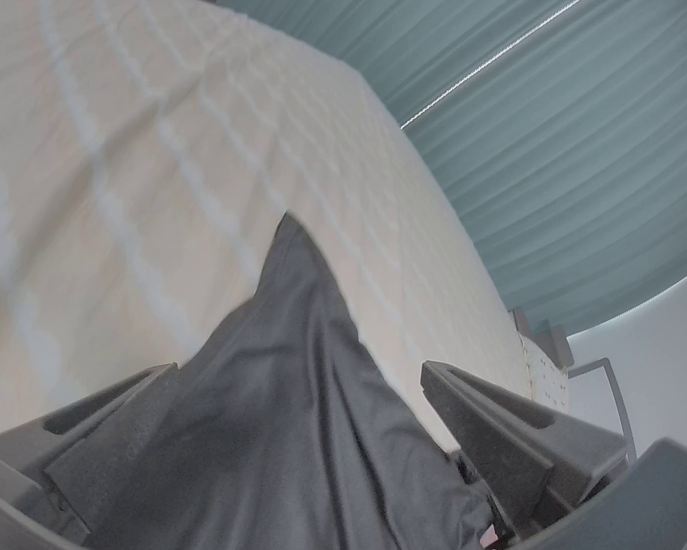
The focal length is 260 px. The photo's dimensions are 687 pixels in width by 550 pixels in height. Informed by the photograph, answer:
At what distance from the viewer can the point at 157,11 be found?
0.197 m

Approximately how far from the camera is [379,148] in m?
0.615

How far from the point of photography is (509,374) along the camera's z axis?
826 millimetres

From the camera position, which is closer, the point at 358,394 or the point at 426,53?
the point at 358,394

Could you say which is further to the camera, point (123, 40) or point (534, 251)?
point (534, 251)

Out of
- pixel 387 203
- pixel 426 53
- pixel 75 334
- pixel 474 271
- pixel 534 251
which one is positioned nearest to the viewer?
pixel 75 334

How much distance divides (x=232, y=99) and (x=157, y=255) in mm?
231

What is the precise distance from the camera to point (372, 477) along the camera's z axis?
0.703ft

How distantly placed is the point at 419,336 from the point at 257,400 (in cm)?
28.7

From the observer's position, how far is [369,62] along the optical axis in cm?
118.2

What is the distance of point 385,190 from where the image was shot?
20.25 inches

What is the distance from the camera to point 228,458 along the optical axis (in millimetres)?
132

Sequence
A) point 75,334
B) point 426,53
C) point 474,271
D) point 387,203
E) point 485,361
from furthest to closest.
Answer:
1. point 426,53
2. point 474,271
3. point 485,361
4. point 387,203
5. point 75,334

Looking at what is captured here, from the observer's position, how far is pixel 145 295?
13.2 centimetres

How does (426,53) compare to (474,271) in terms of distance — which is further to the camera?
(426,53)

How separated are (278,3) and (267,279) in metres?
1.953

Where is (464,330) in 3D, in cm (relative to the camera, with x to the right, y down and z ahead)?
(27.0, 12.6, 57.6)

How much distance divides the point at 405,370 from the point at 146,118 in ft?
1.283

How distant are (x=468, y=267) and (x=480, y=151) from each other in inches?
31.18

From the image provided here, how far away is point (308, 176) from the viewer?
317 millimetres

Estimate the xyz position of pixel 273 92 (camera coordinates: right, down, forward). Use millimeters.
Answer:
(-101, -280, 335)

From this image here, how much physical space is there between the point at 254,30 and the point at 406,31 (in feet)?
3.656

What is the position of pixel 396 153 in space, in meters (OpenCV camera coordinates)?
(0.168, -0.354, 0.735)
